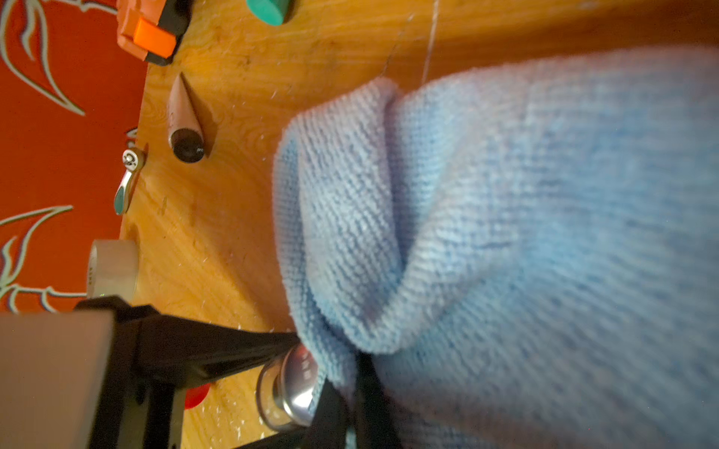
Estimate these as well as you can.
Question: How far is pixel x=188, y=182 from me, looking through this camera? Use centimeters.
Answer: 29.6 centimeters

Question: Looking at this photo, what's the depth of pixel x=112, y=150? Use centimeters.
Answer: 48.5 centimeters

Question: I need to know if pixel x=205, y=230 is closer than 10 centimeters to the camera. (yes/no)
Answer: No

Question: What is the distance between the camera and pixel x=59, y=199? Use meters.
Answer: 0.459 meters

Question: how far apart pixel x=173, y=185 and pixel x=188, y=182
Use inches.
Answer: 1.9 inches

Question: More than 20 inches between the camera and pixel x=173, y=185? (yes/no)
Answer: No

